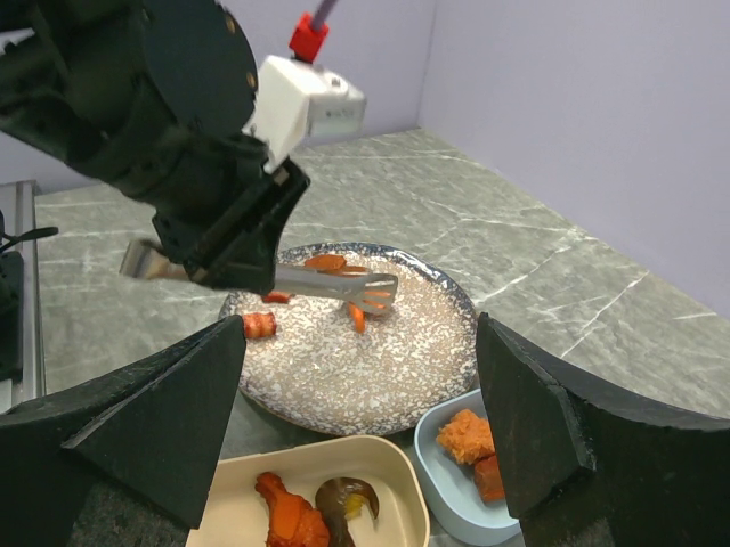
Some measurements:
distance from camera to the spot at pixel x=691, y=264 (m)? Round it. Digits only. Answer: 0.57
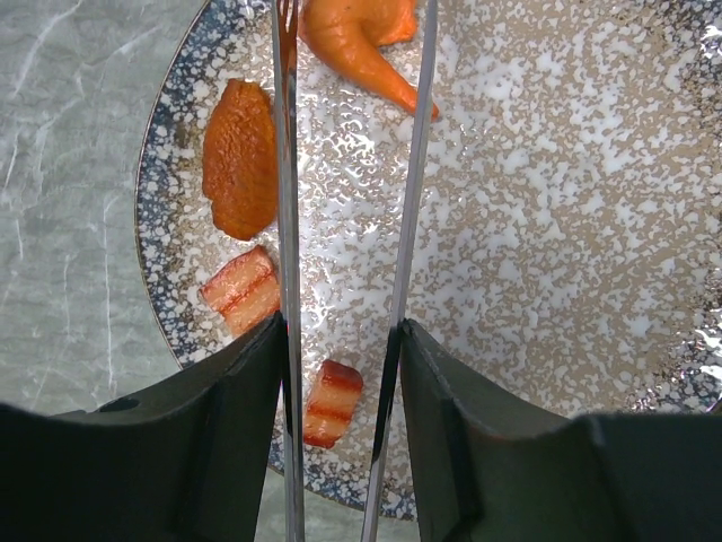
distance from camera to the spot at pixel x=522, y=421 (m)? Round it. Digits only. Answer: 0.07
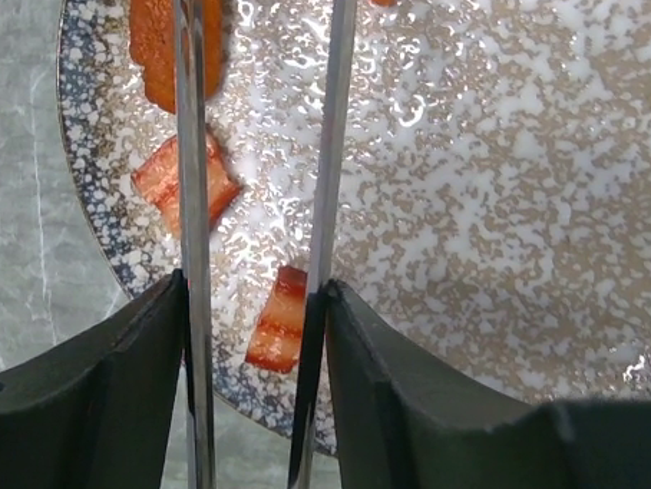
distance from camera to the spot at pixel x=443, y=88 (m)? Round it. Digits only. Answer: 0.19
